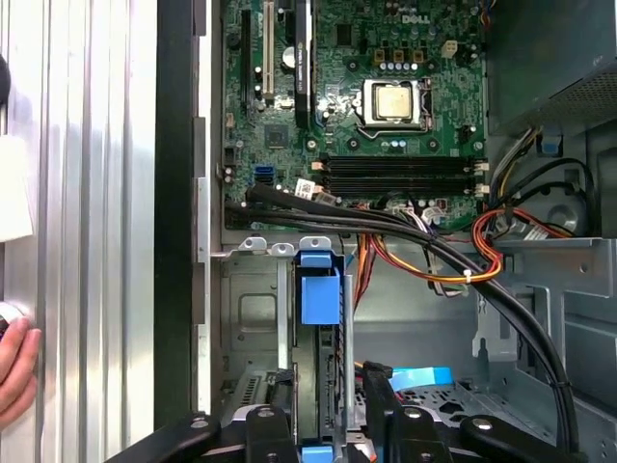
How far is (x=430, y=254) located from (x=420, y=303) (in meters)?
0.086

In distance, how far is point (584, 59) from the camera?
0.244 metres

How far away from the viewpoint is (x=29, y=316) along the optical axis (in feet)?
1.165

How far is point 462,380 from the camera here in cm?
36.5

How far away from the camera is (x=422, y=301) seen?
368 mm

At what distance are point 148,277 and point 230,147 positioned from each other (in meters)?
0.146

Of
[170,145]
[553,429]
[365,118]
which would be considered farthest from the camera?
[365,118]

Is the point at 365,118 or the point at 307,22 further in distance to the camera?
the point at 365,118

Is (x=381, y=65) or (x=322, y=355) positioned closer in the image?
(x=322, y=355)

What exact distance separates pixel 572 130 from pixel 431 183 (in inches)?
5.81

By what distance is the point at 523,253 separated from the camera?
0.300 meters

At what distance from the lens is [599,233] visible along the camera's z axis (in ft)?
1.153

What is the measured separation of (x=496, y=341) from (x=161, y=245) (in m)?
0.270

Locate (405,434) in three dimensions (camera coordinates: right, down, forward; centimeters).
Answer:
(2.4, 4.9, 9.3)

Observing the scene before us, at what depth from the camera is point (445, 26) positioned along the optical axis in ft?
1.190

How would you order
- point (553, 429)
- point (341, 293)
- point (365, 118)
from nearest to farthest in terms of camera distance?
point (341, 293) → point (553, 429) → point (365, 118)

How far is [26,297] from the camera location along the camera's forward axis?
1.166 ft

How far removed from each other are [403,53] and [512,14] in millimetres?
94

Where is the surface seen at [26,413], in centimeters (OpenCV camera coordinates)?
(-26.3, 16.5, 35.2)

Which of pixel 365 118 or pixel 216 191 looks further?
pixel 365 118

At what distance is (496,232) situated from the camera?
0.345 m

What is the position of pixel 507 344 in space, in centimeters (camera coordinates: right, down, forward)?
(16.3, 8.9, 30.9)

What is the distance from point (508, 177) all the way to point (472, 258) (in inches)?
3.47
